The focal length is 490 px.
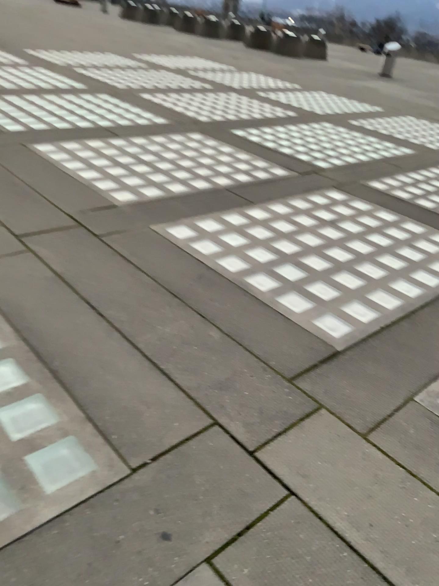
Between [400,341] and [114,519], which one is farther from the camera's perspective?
[400,341]

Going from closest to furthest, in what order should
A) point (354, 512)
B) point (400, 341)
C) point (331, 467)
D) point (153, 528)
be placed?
point (153, 528)
point (354, 512)
point (331, 467)
point (400, 341)

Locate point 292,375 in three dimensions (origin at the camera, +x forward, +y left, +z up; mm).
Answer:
(2283, -346, -415)

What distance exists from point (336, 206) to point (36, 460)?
11.5 ft

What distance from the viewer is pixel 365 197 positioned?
4836 mm

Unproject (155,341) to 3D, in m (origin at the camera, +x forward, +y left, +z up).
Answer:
(2.38, 0.31, -0.27)

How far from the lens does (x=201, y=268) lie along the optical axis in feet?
10.2

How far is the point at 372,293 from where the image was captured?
310 cm

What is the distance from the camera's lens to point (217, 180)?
4.60 meters

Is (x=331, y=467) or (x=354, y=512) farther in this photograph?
(x=331, y=467)

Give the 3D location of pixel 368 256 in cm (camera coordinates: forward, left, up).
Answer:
(361, -110, 22)

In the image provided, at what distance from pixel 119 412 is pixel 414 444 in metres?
1.20

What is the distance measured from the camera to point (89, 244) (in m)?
3.18

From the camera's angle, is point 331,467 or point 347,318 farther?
point 347,318

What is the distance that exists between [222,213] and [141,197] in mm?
679

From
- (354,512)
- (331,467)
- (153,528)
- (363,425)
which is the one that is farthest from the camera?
(363,425)

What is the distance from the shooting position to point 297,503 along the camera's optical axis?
5.51 ft

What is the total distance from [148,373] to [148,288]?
743mm

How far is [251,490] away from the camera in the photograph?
1705mm

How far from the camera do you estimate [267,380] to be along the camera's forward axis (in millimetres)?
2230

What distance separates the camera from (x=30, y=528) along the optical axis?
4.89 ft

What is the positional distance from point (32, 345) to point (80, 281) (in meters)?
0.63

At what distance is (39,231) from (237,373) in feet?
5.94
